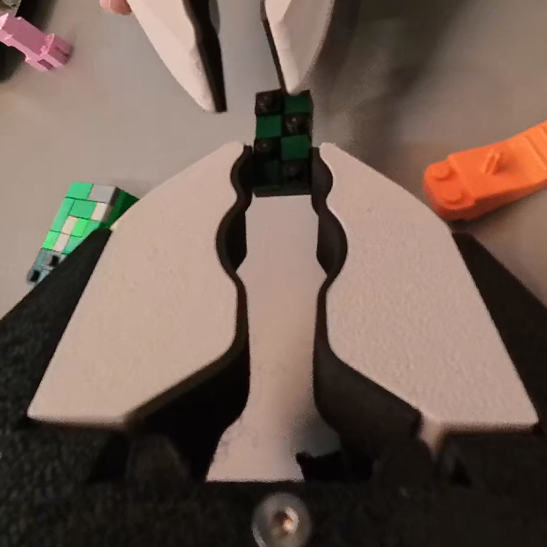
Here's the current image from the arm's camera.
Which one is less deep in the scene, the small dark-and-bright-green brick assembly near column 282, row 144 or the spot at pixel column 79, row 199?
Answer: Looking at the small dark-and-bright-green brick assembly near column 282, row 144 and the spot at pixel column 79, row 199, the camera sits closer to the small dark-and-bright-green brick assembly near column 282, row 144.
Taking 3 centimeters as the threshold, is the spot at pixel column 342, row 353 beyond it from the camera?
Answer: Yes.
dist the small dark-and-bright-green brick assembly near column 282, row 144 to the spot at pixel column 18, row 421?
Answer: The direct distance between the small dark-and-bright-green brick assembly near column 282, row 144 and the spot at pixel column 18, row 421 works out to 9.3 centimeters.
How much distance separates the camera from the spot at pixel column 53, row 133?
Answer: The spot at pixel column 53, row 133 appears at a camera distance of 27.5 centimeters.
